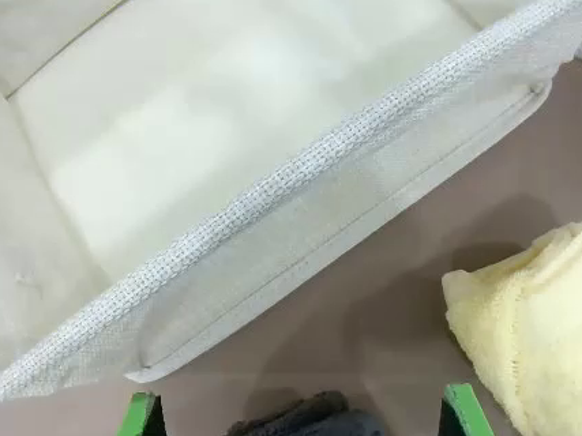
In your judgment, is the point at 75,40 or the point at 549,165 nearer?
the point at 549,165

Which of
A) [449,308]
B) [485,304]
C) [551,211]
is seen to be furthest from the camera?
[551,211]

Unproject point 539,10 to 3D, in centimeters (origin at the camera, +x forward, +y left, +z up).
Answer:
(11.7, -6.8, 5.9)

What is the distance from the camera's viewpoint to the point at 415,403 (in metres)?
0.224

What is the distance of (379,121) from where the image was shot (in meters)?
0.116

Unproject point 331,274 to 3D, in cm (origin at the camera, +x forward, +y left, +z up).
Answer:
(24.2, -2.0, -2.8)

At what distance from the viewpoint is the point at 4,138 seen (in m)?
0.250

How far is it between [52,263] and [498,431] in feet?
0.763

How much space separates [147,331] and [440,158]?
0.157m

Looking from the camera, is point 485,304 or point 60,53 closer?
point 485,304

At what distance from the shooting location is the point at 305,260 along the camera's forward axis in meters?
0.237

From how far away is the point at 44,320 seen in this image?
0.574 ft

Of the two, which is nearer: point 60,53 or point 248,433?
point 248,433

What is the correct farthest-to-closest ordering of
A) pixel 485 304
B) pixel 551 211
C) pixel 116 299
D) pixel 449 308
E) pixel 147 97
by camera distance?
pixel 147 97
pixel 551 211
pixel 449 308
pixel 485 304
pixel 116 299

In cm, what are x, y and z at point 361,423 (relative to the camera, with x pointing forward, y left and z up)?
(17.5, -2.7, -7.7)

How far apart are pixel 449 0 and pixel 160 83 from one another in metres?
0.171

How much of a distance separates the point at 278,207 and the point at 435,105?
0.170ft

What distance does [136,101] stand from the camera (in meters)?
0.272

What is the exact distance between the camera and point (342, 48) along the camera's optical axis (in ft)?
0.854

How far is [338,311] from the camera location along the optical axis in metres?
0.238

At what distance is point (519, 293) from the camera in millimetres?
169

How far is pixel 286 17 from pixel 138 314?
0.203 metres

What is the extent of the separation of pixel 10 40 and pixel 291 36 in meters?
0.164
